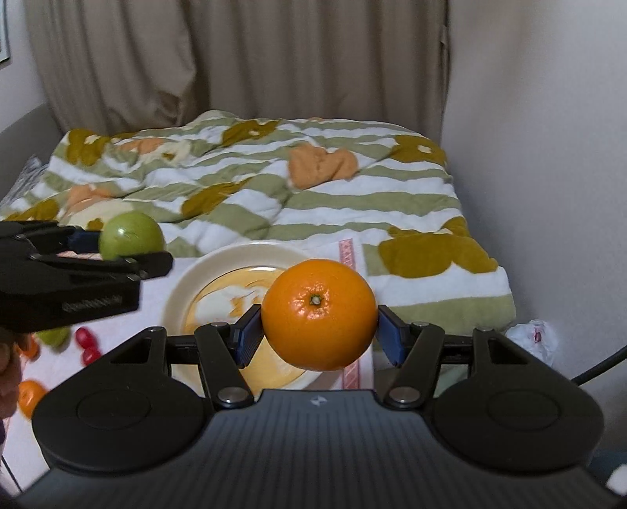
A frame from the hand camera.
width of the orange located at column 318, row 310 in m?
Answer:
0.050 meters
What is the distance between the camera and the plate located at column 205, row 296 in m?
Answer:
0.328 meters
